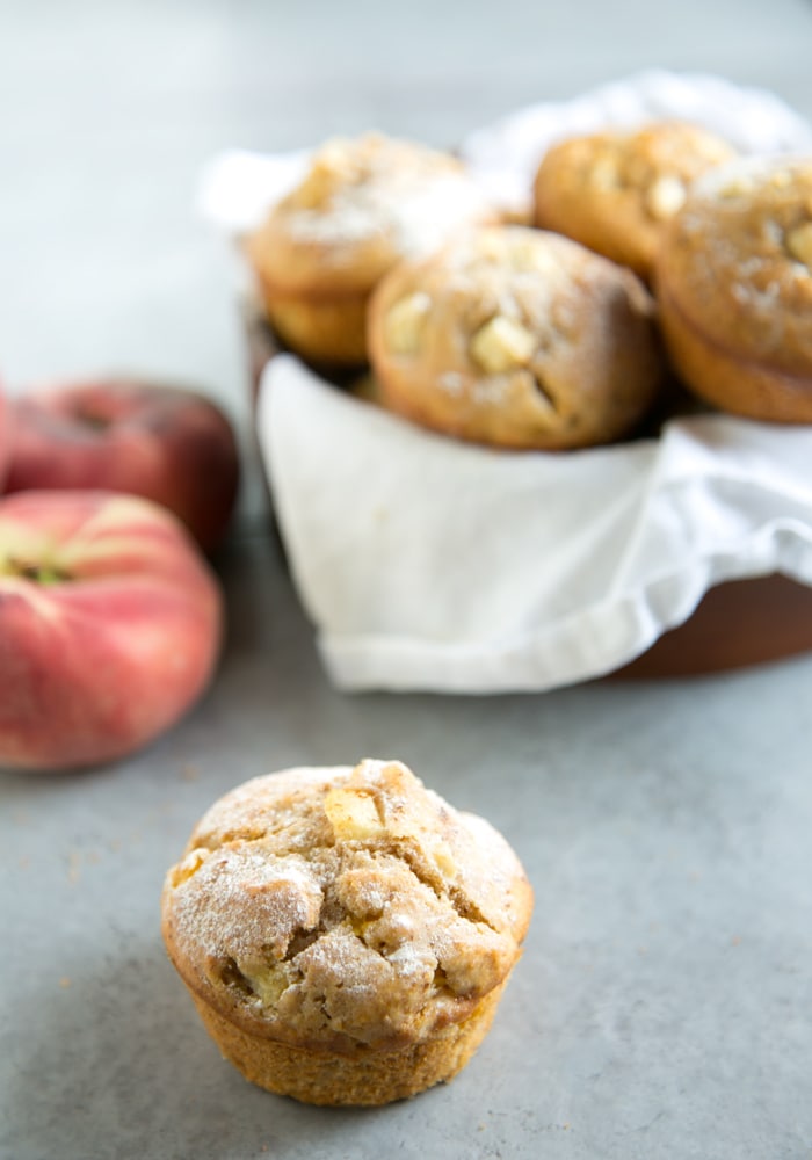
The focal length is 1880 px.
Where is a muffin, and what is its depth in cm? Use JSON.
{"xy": [343, 930], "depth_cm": 36.4}
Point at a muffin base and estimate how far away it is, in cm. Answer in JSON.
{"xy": [353, 1070], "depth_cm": 37.4}
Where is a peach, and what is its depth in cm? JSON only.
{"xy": [130, 448], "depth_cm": 53.3}
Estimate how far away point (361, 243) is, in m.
0.49
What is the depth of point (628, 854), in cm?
44.7
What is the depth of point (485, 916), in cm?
37.2
